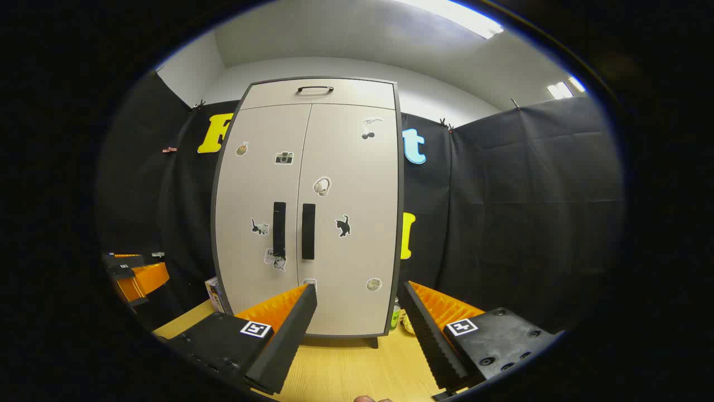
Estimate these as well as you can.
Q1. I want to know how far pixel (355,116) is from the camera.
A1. 45.2cm.

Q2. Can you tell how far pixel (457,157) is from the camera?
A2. Pixel (457,157) sits about 101.3cm away.

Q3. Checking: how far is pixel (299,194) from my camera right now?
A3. Roughly 42.8cm.

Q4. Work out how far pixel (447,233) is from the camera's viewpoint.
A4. Around 102.5cm.

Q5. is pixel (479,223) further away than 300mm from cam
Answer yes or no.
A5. yes

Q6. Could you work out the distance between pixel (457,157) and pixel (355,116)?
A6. Close to 87.0cm.

